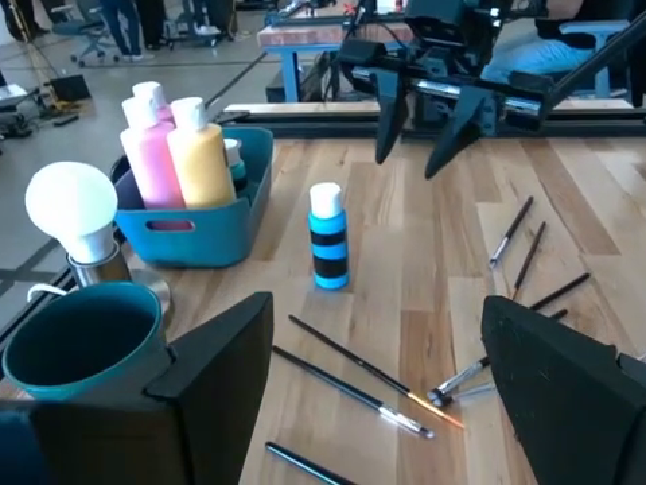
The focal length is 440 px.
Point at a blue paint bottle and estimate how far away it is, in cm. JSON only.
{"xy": [327, 217], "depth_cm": 37.3}
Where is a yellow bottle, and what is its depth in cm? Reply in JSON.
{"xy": [195, 140], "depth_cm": 38.5}
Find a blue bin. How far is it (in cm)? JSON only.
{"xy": [210, 244], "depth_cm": 42.7}
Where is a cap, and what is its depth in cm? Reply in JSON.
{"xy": [141, 113], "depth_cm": 39.2}
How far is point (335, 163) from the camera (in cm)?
64.8
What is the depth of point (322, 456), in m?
0.28
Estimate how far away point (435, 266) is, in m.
0.44
